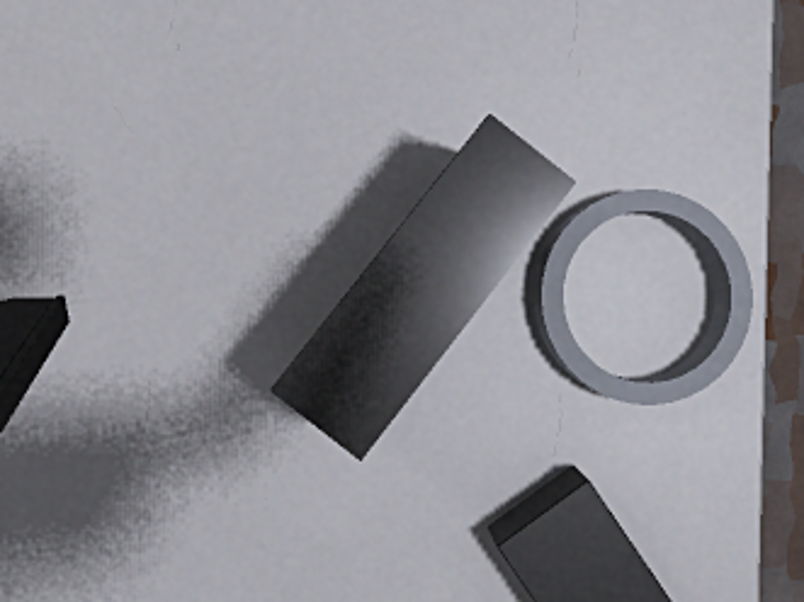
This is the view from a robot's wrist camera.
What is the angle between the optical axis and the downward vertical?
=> 2 degrees
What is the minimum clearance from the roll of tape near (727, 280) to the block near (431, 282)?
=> 17 mm
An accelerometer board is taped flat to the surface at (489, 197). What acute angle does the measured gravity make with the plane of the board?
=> 90 degrees
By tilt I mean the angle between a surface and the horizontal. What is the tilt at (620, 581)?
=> 0 degrees
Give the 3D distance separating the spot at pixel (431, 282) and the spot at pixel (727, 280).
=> 167 mm
